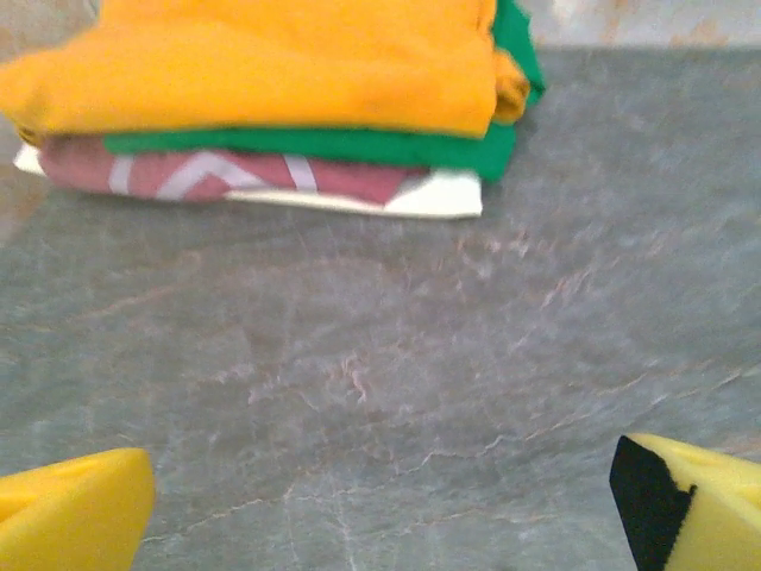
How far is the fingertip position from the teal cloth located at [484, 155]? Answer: 0.195 metres in a straight line.
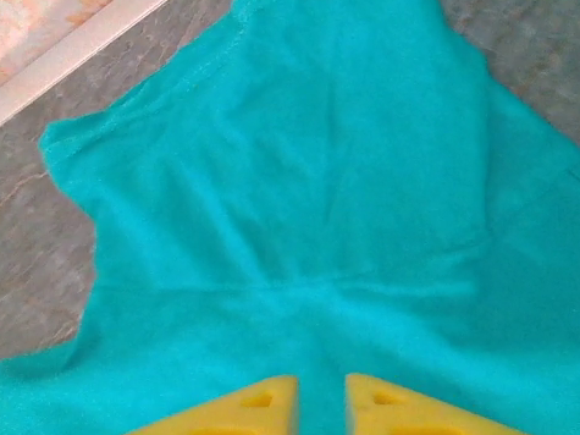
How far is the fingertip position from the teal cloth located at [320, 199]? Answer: 0.087 metres in a straight line.
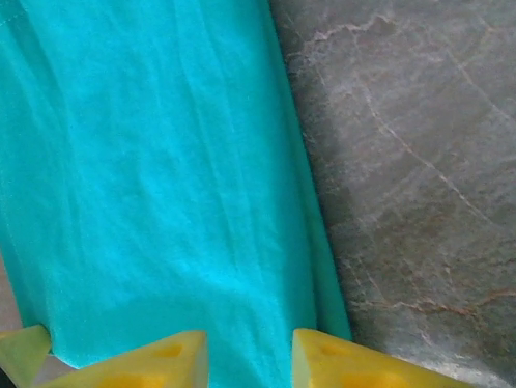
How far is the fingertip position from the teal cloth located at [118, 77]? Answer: 0.107 metres in a straight line.
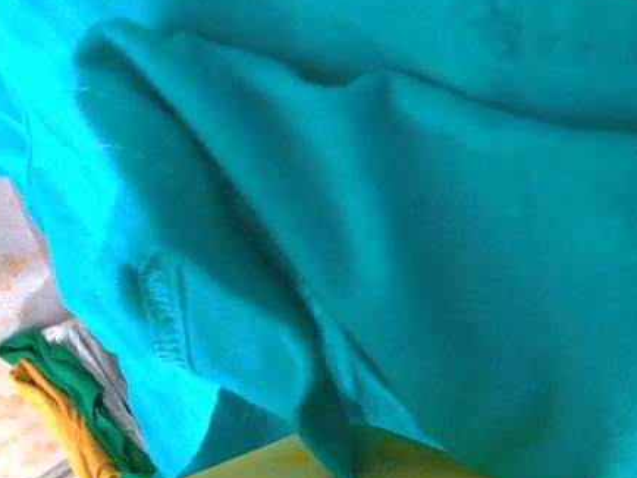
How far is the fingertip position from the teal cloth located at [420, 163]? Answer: 0.053 metres in a straight line.
